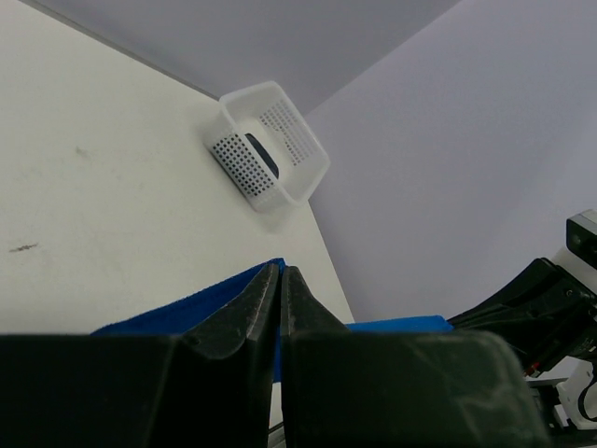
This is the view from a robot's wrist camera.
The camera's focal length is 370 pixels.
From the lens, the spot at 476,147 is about 796 mm away.
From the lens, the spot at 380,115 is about 912 mm away.
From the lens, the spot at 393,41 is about 922 mm away.
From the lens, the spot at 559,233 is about 703 mm away.
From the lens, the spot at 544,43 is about 730 mm away.
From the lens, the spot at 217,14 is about 731 mm away.
